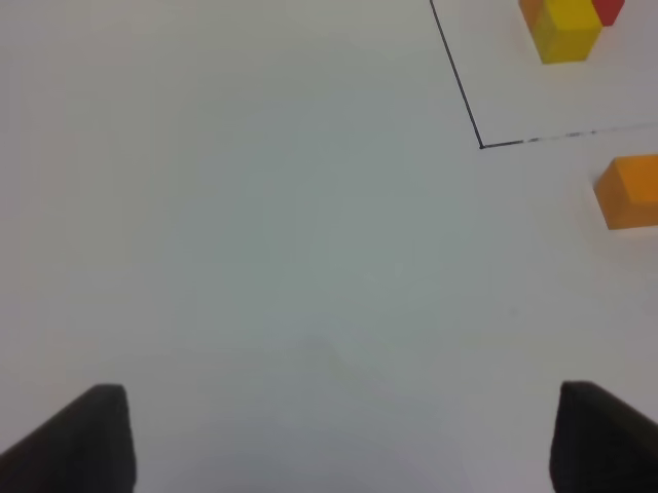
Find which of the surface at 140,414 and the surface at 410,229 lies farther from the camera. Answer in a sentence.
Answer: Between the surface at 140,414 and the surface at 410,229, the more distant from the lens is the surface at 410,229.
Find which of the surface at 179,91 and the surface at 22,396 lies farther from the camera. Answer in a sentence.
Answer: Between the surface at 179,91 and the surface at 22,396, the more distant from the lens is the surface at 179,91.
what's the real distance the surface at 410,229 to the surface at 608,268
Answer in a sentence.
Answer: distance from the surface at 410,229 to the surface at 608,268 is roughly 14.2 centimetres
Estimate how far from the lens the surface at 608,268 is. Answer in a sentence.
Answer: Seen from the camera, the surface at 608,268 lies at a depth of 45.2 centimetres.
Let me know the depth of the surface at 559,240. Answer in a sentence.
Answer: The camera depth at the surface at 559,240 is 46.3 centimetres.
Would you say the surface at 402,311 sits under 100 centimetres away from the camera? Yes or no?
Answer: yes
